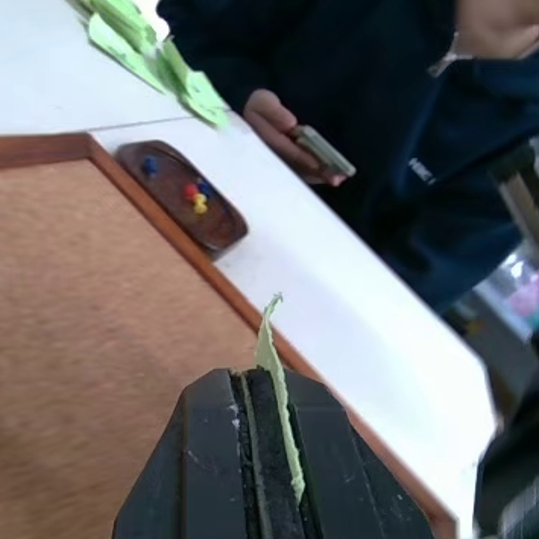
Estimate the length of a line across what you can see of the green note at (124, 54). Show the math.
Real span ≈ 8.9 cm
Edges: (88, 22), (166, 92)
Apparent span = √((166 − 88)² + (92 − 22)²) = 105 px
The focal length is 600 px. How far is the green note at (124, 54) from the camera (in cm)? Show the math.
Depth = focal length × real span ÷ apparent span = 600 × 8.9 ÷ 105 = 50.9 cm
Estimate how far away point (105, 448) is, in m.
0.190
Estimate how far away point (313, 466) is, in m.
0.066
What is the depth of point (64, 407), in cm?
19.0
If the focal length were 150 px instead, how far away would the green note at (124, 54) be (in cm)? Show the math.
Depth = focal length × real span ÷ apparent span = 150 × 8.9 ÷ 105 = 12.7 cm
